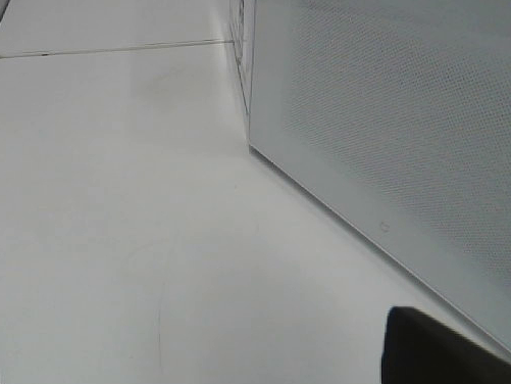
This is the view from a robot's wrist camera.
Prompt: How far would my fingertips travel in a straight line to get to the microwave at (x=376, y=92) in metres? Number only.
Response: 0.288

